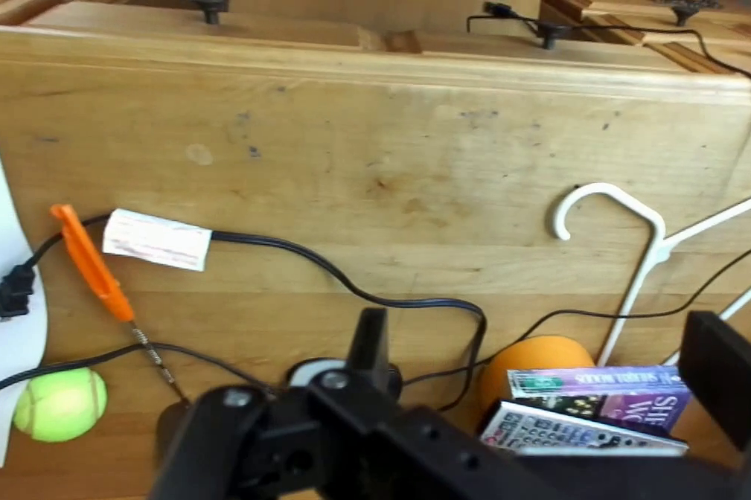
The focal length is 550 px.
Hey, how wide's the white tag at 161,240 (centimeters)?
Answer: 3.1 centimeters
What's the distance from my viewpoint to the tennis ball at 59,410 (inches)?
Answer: 16.8 inches
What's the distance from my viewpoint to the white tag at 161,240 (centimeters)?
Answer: 38.5 centimeters
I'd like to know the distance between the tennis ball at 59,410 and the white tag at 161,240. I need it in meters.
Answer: 0.169 meters
